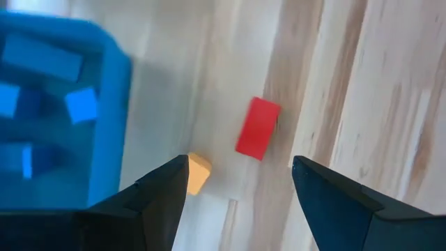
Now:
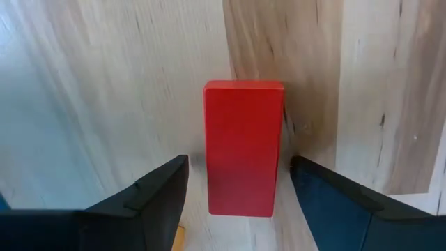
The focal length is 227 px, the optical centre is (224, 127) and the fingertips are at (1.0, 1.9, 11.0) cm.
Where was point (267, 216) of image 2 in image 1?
[259, 159]
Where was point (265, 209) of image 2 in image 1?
[259, 153]
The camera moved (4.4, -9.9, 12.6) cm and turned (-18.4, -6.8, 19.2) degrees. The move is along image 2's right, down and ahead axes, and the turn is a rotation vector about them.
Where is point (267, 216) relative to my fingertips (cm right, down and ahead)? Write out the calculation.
In image 1: (259, 159)
Lens distortion: small
Without the rotation = (259, 159) rotated by (18.4, 6.8, -19.2) degrees = (284, 68)
Disparity in y = 68 - 216 = -148 px
Pixels from centre = 68 - 127 = -59 px
Depth = (focal length * move down - pixels from centre * move ahead) / disparity = (227 * (-9.9) - (-59) * 12.6) / (-148) = (-2247.3 - (-743.4)) / (-148) = -1503.9 / (-148) = 10.2 cm
Right of the camera = (x - centre x) * depth / focal length = (267 - 224) * 10.2 / 227 = 1.9 cm
Down from the camera = (y - centre y) * depth / focal length = (216 - 127) * 10.2 / 227 = 4.0 cm
From the fingertips = (right, down, depth) - fingertips = (1.9, 4.0, 10.2) - (1.0, 1.9, 11.0) = (0.9, 2.1, -0.8) cm
Between the fingers? maybe
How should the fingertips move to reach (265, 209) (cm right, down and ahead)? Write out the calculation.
In image 1: (259, 153)
Lens distortion: small
Without the rotation = (259, 153) rotated by (18.4, 6.8, -19.2) degrees = (283, 62)
Disparity in y = 62 - 209 = -147 px
Pixels from centre = 62 - 127 = -65 px
Depth = (focal length * move down - pixels from centre * move ahead) / disparity = (227 * (-9.9) - (-65) * 12.6) / (-147) = (-2247.3 - (-819)) / (-147) = -1428.3 / (-147) = 9.7 cm
Right of the camera = (x - centre x) * depth / focal length = (265 - 224) * 9.7 / 227 = 1.8 cm
Down from the camera = (y - centre y) * depth / focal length = (209 - 127) * 9.7 / 227 = 3.5 cm
From the fingertips = (right, down, depth) - fingertips = (1.8, 3.5, 9.7) - (1.0, 1.9, 11.0) = (0.8, 1.6, -1.3) cm
Between the fingers? maybe
